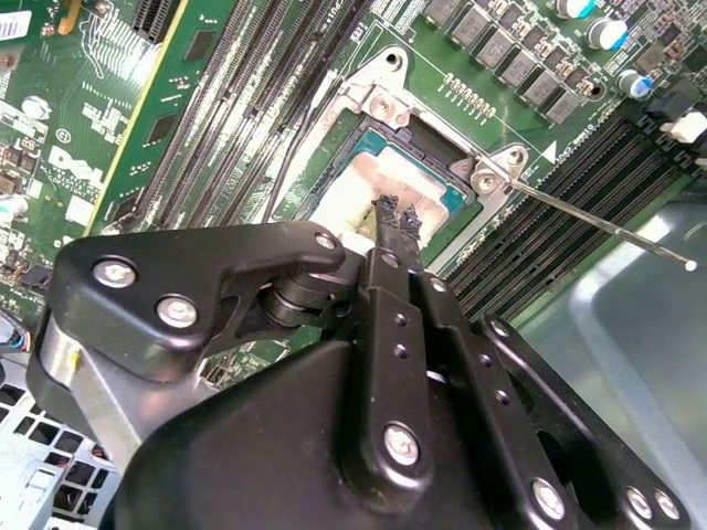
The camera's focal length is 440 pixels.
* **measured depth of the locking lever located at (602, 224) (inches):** 5
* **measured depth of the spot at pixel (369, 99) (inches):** 6
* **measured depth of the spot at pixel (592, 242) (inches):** 7
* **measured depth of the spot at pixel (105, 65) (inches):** 6
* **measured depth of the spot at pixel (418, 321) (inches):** 4
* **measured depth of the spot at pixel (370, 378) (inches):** 3
